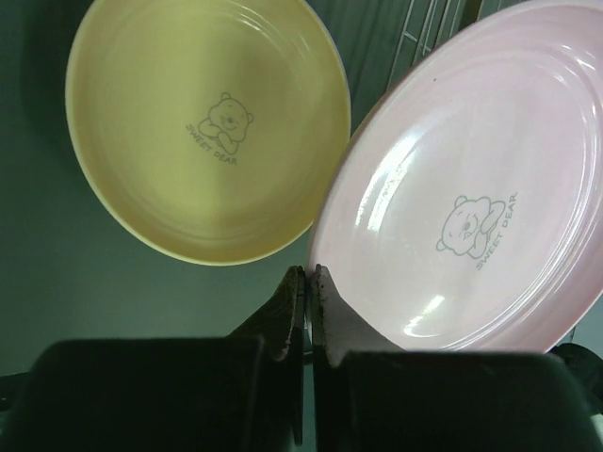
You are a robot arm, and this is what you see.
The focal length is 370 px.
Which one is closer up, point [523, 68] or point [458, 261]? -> Looks like point [523, 68].
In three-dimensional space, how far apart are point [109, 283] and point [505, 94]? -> Just about 266 millimeters.
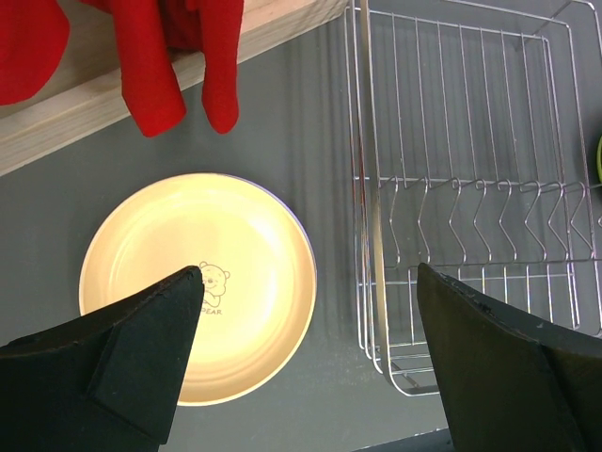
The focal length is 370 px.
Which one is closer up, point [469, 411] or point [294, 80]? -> Looks like point [469, 411].
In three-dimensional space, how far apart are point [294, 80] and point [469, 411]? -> Just about 373 millimeters.
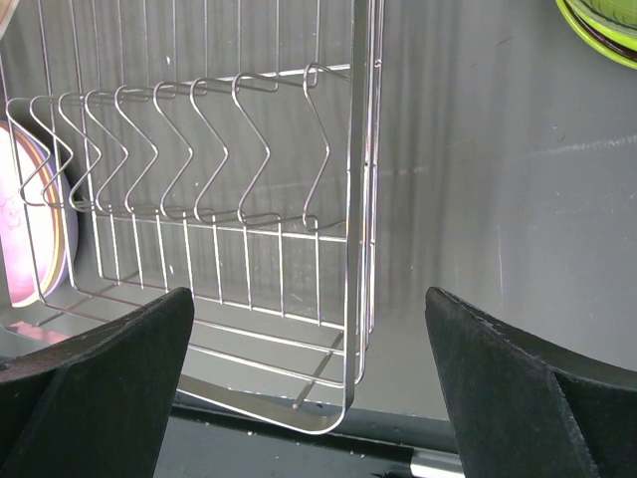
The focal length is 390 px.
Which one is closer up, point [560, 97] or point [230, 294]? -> Looks like point [560, 97].
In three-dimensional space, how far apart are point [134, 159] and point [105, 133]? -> Just about 46 millimeters.
